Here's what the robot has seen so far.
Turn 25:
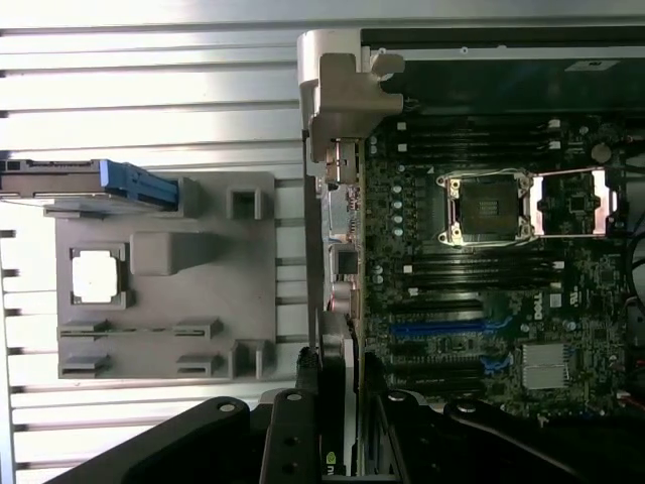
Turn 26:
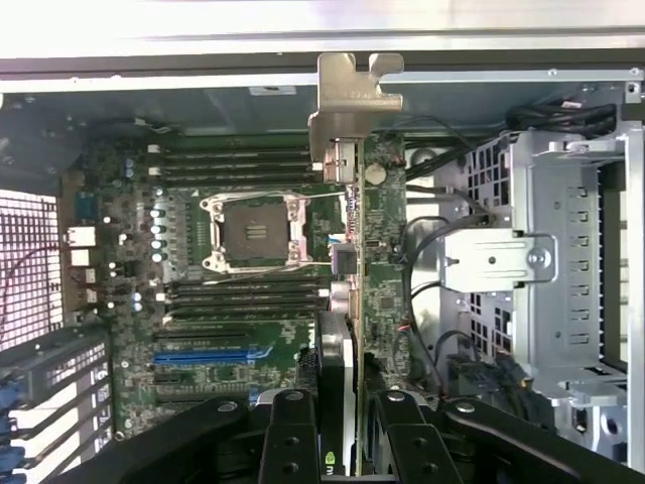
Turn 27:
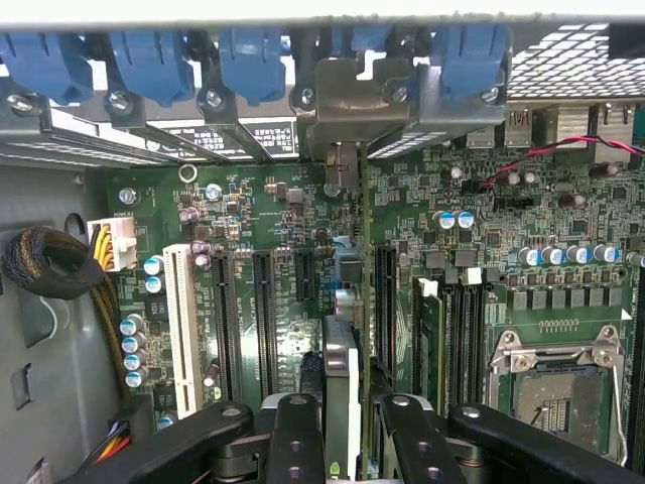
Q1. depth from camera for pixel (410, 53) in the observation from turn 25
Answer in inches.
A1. Close to 9.3 inches.

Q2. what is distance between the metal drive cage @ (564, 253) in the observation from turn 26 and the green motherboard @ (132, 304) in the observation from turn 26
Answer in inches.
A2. About 14.8 inches, straight-line.

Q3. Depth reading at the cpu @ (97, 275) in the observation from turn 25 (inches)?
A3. 14.9 inches or so.

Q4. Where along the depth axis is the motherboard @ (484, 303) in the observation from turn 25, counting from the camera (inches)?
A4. Roughly 15.4 inches.

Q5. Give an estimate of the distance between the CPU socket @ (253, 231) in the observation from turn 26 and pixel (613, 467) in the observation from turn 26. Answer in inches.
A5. I'd say 12.8 inches.

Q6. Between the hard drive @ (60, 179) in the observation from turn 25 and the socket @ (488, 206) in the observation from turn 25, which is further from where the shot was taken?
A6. Looks like the socket.

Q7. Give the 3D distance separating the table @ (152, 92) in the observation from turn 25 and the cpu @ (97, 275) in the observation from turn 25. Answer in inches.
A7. Just about 7.5 inches.

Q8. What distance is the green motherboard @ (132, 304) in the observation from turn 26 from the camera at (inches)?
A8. About 14.7 inches.

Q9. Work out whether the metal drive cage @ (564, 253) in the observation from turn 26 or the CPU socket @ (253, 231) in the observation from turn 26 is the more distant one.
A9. The CPU socket is further away.

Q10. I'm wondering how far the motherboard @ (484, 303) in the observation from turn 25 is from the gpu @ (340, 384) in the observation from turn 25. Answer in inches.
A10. Somewhere around 11.9 inches.

